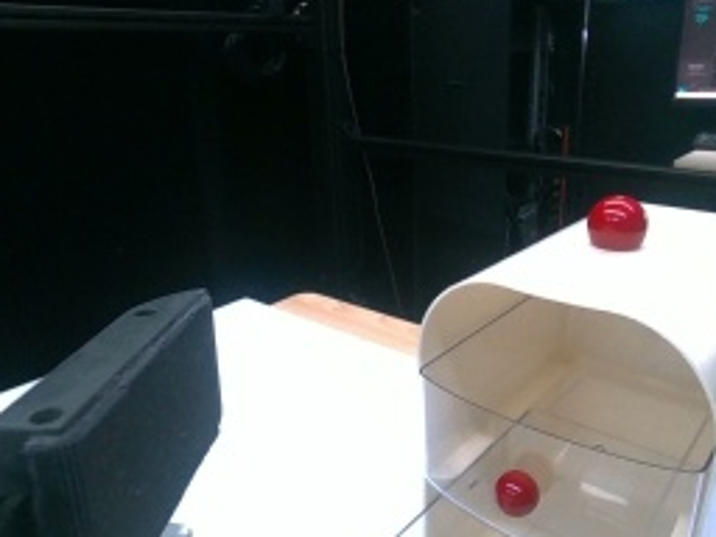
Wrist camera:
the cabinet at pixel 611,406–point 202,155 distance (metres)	1.26
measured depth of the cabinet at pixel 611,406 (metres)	0.36
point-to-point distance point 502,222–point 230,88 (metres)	0.78
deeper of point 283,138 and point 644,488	point 283,138
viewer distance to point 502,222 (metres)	1.66
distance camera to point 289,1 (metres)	1.53
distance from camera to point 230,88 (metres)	1.47
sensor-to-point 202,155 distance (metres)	1.46
